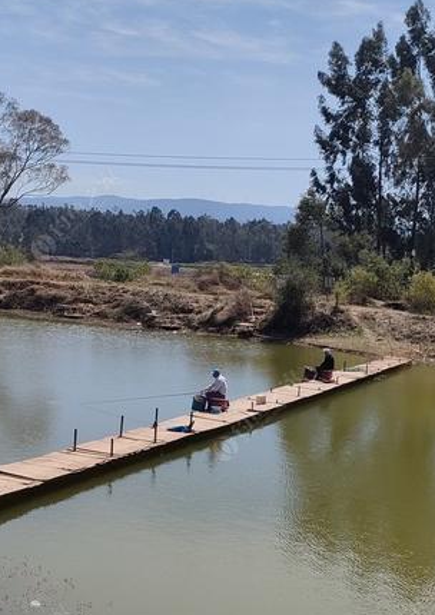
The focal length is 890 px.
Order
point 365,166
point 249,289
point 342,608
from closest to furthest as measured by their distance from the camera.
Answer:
1. point 342,608
2. point 249,289
3. point 365,166

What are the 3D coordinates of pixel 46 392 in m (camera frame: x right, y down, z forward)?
(-3.12, 1.55, 16.40)

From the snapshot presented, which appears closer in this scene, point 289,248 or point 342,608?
point 342,608

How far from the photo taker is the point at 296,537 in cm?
963

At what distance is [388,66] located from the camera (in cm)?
3792

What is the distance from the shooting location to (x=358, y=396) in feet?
59.5

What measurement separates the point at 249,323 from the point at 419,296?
18.1ft

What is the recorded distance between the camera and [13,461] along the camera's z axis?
37.8 ft

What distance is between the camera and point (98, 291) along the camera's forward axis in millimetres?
31105

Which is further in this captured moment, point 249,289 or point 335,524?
point 249,289

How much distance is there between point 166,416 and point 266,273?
61.4ft

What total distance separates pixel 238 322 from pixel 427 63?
1686 centimetres

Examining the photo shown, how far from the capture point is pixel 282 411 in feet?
53.1

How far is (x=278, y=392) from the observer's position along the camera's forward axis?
679 inches

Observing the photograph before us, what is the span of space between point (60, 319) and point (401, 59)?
19.4 meters

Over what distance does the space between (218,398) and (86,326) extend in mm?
13657

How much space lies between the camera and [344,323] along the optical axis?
26.8 meters

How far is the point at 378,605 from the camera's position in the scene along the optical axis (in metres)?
7.96

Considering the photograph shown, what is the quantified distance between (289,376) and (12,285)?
584 inches

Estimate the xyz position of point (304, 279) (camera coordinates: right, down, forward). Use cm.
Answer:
(265, -85, 2701)

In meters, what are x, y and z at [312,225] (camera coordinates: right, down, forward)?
(3.83, -3.31, 35.48)

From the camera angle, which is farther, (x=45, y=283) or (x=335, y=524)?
(x=45, y=283)

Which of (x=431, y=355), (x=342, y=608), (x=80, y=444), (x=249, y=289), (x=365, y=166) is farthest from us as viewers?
(x=365, y=166)
